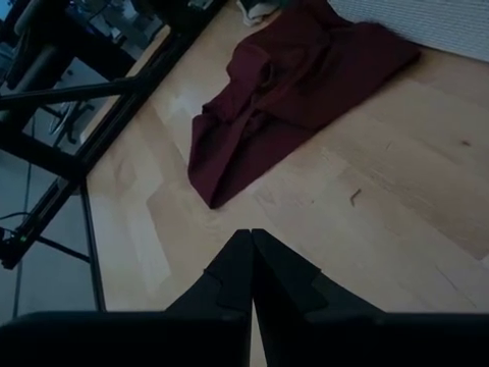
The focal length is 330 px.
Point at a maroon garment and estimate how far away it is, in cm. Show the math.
Position in the image: (316, 61)
Endpoints: (191, 156), (365, 23)
Apparent size = √((365 − 191)² + (156 − 23)²) = 219 px
Real size ≈ 23.4 cm
Depth = focal length × real size / apparent size = 330 × 23.4 / 219 = 35.3 cm
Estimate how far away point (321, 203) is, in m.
0.29
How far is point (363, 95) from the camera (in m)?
0.30
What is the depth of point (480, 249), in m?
0.20
